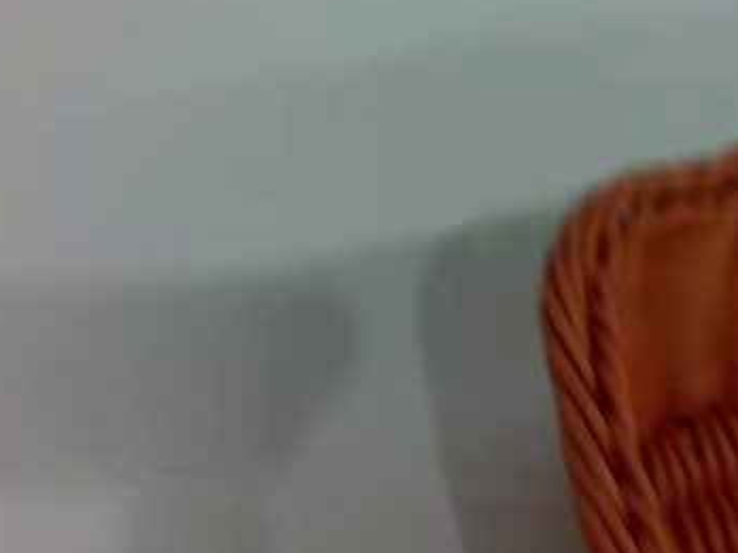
In this image, the depth of the point at (124, 98) is roughly 48.3 centimetres.
Measured from the camera, the point at (410, 187) is 47.4 centimetres away.
Of the two, the point at (174, 443) and the point at (350, 32), the farther is the point at (350, 32).
A straight line from the point at (314, 149) to the point at (350, 32) would be 5.6 centimetres long.
From the point at (431, 210) to the point at (174, 443) it is 12.3 centimetres.
From the viewpoint of this photo, the point at (431, 210) is 47.0 centimetres away.
